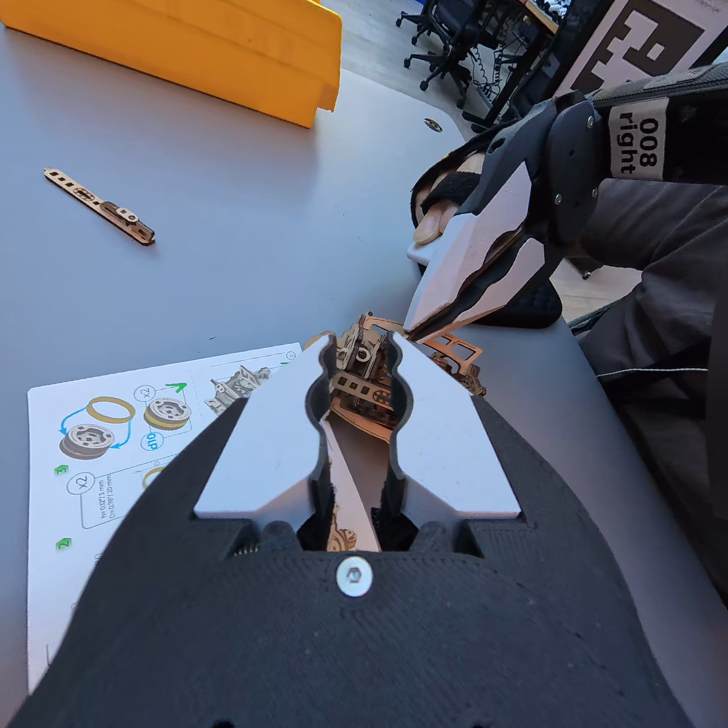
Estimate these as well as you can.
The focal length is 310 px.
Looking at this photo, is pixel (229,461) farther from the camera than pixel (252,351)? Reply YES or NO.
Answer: NO
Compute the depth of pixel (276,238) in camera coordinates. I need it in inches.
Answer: 10.3
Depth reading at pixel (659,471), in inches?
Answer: 11.8
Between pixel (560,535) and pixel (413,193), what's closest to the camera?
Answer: pixel (560,535)
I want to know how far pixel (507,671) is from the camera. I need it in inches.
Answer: 1.6
